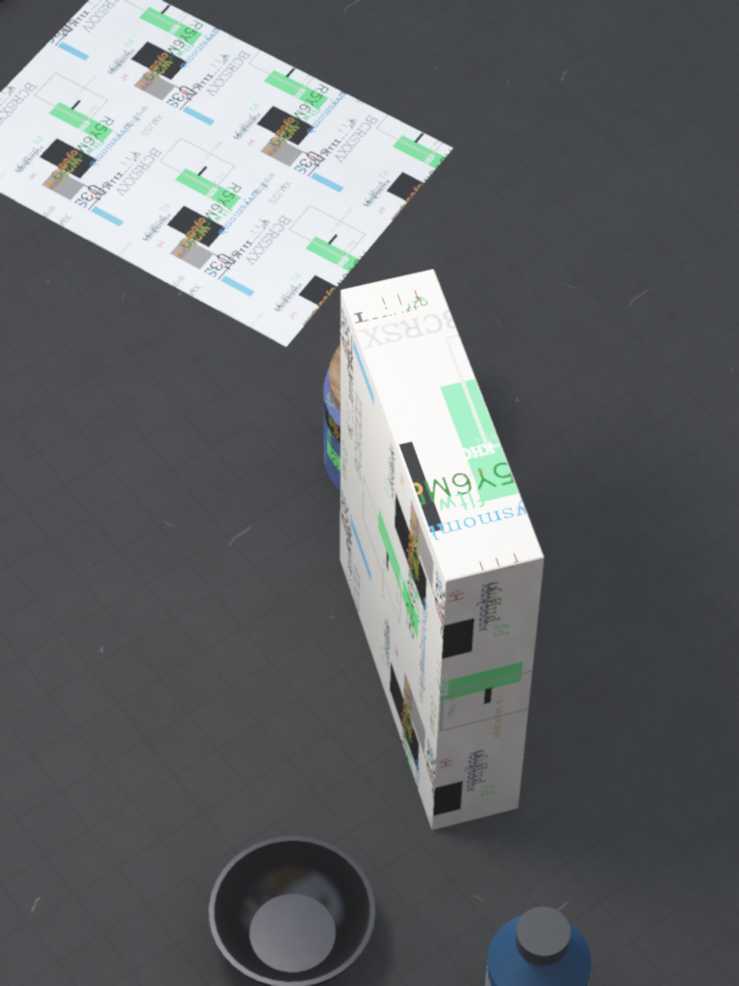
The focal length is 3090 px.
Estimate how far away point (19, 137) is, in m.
2.188
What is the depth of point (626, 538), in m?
2.004
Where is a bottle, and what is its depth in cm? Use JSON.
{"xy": [539, 952], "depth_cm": 170.6}
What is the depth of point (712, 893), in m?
1.862
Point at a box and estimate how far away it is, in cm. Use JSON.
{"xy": [436, 548], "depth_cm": 165.8}
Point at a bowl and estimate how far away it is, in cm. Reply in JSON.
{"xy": [292, 912], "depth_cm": 184.8}
